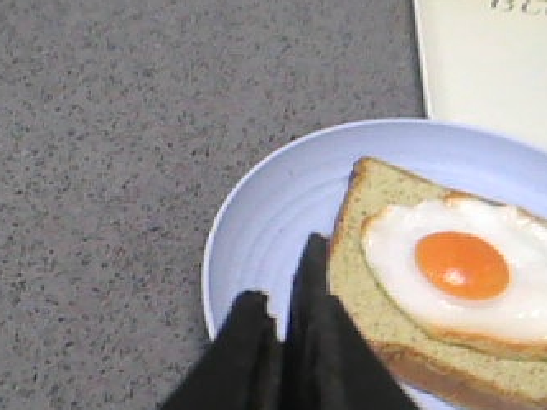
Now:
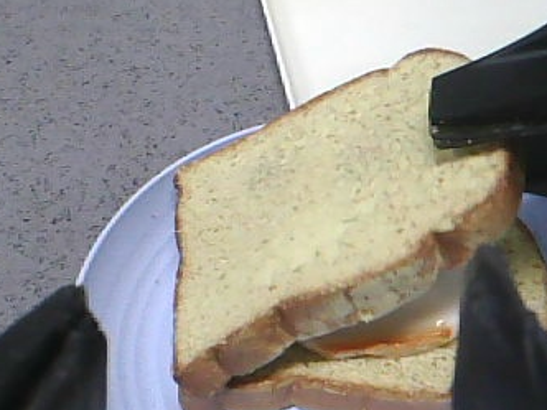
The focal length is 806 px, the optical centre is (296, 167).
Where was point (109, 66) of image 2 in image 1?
[263, 30]
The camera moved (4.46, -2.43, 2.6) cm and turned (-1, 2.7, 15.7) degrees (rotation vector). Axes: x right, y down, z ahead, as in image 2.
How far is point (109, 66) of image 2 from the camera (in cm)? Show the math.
Match in image 1: (263, 30)
Lens distortion: small
Without the rotation = (263, 30) rotated by (1, -2.7, -15.7) degrees = (187, 34)
Parallax in x = 187 − 109 = 78 px
Pixels from centre = 187 − 296 = -109 px
Depth = (focal length × move right − pixels from centre × move ahead) ÷ parallax = (806 × 4.46 − (-109) × 2.6) ÷ 78 = (3594.76 − (-283.4)) ÷ 78 = 3878.16 ÷ 78 = 49.7 cm
